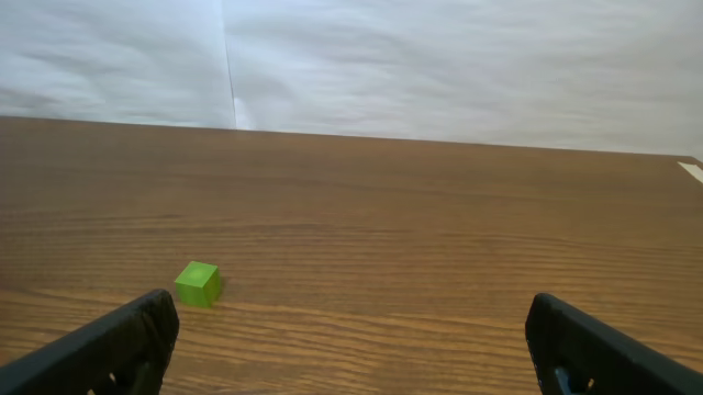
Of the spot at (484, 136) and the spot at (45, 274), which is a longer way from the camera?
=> spot at (484, 136)
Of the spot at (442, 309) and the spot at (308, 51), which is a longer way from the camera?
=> spot at (308, 51)
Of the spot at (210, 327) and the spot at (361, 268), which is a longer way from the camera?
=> spot at (361, 268)
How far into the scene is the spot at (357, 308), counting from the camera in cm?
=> 31.5
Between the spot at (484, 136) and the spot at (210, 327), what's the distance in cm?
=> 52.3
